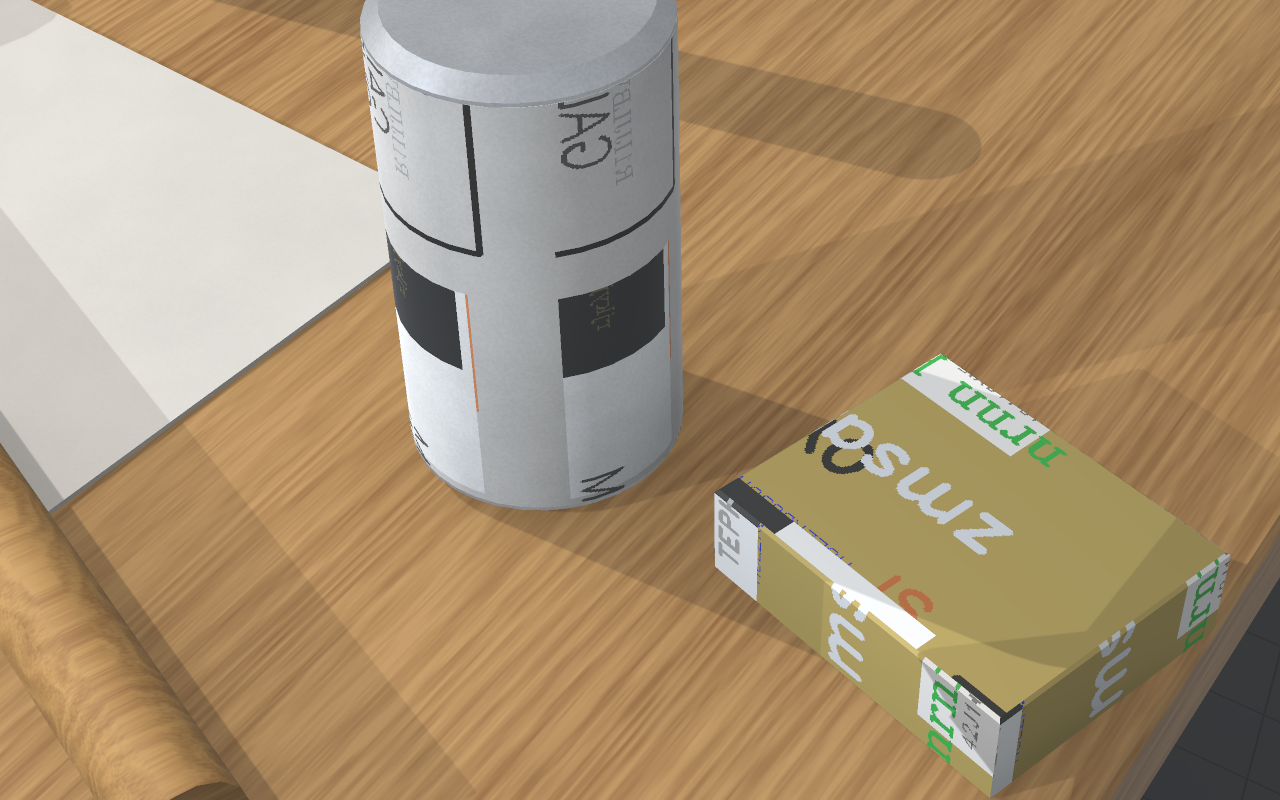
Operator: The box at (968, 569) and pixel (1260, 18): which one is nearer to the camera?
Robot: box at (968, 569)
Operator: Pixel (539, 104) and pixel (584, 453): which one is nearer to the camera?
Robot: pixel (539, 104)
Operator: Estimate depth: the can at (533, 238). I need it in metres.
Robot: 0.46
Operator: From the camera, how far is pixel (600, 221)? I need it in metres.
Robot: 0.46
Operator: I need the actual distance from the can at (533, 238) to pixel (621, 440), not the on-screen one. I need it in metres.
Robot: 0.07
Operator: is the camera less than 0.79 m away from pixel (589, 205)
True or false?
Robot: True.
